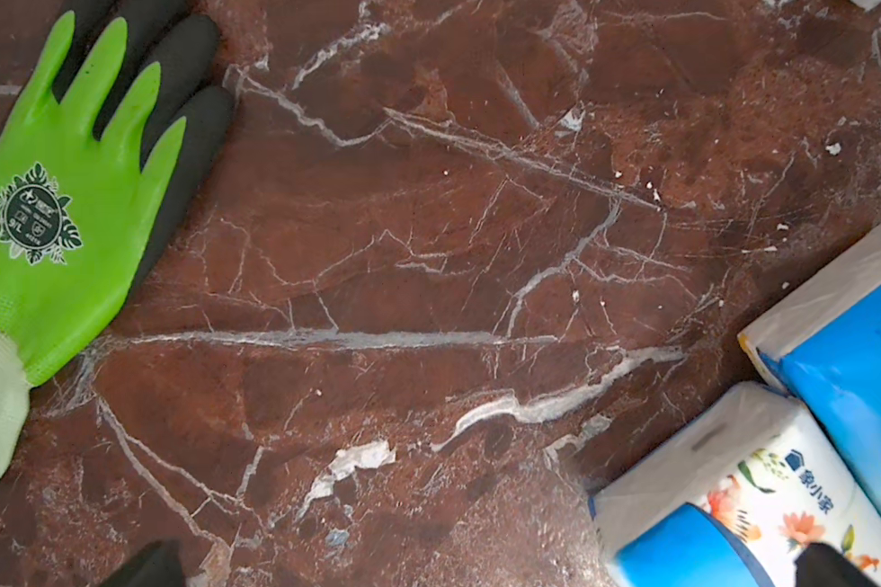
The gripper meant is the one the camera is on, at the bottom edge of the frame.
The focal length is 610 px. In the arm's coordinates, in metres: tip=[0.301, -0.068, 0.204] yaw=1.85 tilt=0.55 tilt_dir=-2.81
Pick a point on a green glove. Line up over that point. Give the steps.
Green glove: at (44, 224)
Going straight down, the gripper lands at: (507, 383)
Gap right in the picture ~ -0.218 m
Gap up in the picture ~ 0.072 m
Picture right, in the arm's axes = (cos(yaw), sin(yaw)) = (cos(1.85), sin(1.85)) = (-0.276, 0.961)
Picture up, in the arm's axes = (-sin(yaw), cos(yaw)) = (-0.961, -0.276)
Move = gap right * picture right + gap up * picture up = -0.218 * (-0.276, 0.961) + 0.072 * (-0.961, -0.276) = (-0.009, -0.229) m
New position = tip + move = (0.301, -0.068) + (-0.009, -0.229) = (0.292, -0.297) m
Distance to move = sqrt((-0.009)**2 + (-0.229)**2) = 0.229 m
Lined up to begin with (within 0.02 m)? 0.229 >= 0.02, so no
